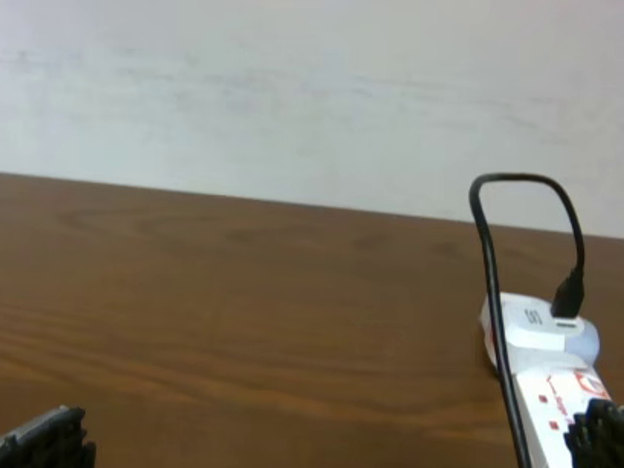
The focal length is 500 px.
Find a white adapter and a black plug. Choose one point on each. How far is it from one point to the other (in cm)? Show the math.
White adapter: at (553, 343), depth ≈ 31.9 cm
Black plug: at (565, 305), depth ≈ 33.2 cm
Offset in the image plane ≈ 2.8 cm
Depth offset = 33.2 - 31.9 = 1.3 cm
Total distance = √(offset in the image plane² + depth offset²) = √(2.8² + 1.3²) = 3.1 cm
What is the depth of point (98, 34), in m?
0.547
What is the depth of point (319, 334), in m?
0.389
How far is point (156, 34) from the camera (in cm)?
54.1
